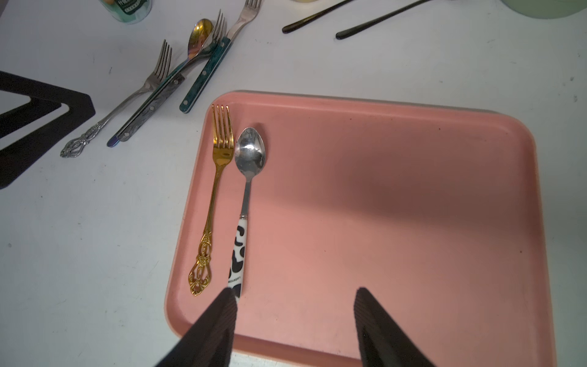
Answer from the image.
Input: Which is nearer the left edge of the frame, the silver fork seen at 74,147 or the gold fork seen at 223,150?
Output: the silver fork
Input: If someone named the wrong side of the gold fork seen at 223,150 for the small bottle seen at 129,12 from the camera's view, which side would the error say: right or left?
Output: right
Input: Does the small bottle seen at 129,12 lie within pixel columns width / 2 to width?
Output: no
Input: After a 90-degree clockwise rotation of the image, is the spoon seen at 249,148 positioned above or below the silver fork seen at 74,147?
Output: below
Input: If the image were mistakenly rotated 180 degrees, which side of centre would the pink tray seen at 396,198 land on, left or right?
Output: left
